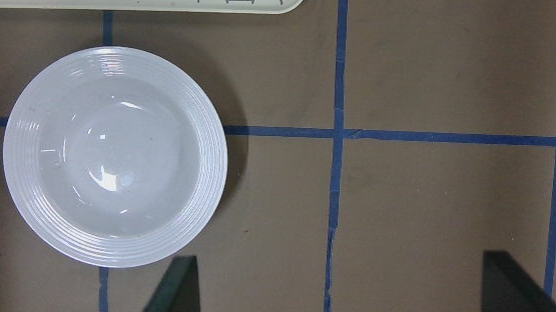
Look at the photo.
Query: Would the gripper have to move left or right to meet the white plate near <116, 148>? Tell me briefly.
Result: Pretty sure it's left.
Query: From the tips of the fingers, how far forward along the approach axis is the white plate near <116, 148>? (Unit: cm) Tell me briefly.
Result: Something like 32.8 centimeters.
